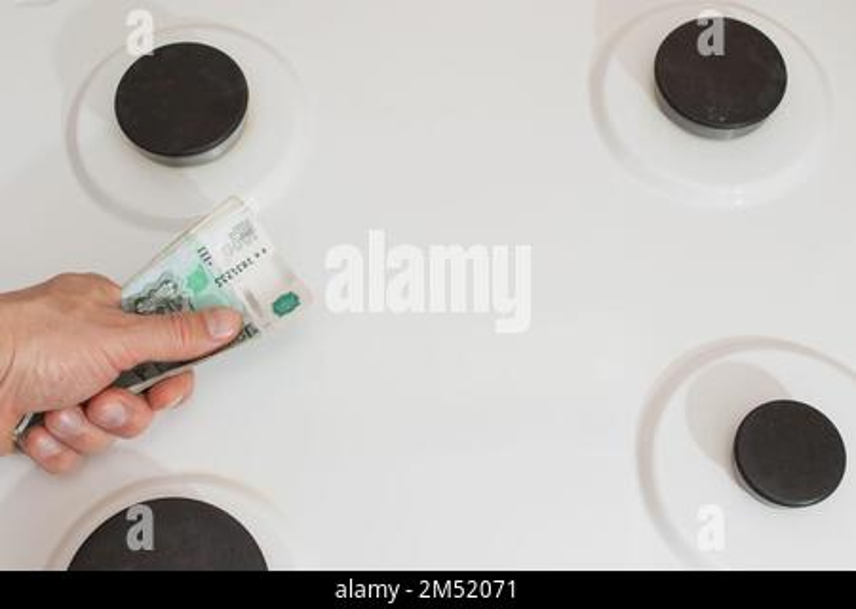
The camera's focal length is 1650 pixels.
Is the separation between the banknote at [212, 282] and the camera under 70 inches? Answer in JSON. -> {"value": true}
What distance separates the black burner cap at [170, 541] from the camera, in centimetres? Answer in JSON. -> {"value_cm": 77.1}
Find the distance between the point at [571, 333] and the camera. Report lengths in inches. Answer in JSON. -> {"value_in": 33.1}
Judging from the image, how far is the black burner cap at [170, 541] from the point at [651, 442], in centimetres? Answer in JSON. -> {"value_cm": 23.9}
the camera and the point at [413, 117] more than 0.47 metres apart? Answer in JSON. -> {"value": true}
